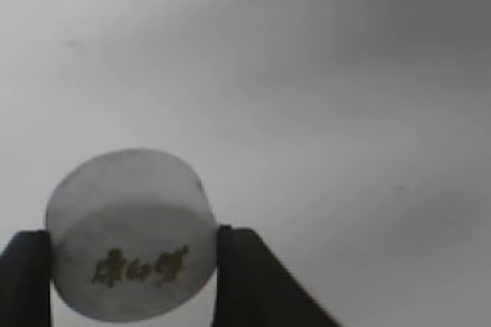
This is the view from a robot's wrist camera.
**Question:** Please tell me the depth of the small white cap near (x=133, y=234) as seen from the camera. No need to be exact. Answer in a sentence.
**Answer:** The distance from the camera to the small white cap near (x=133, y=234) is 11 cm.

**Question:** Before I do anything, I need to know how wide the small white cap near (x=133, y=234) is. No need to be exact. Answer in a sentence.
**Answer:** The small white cap near (x=133, y=234) measures 3 cm across.

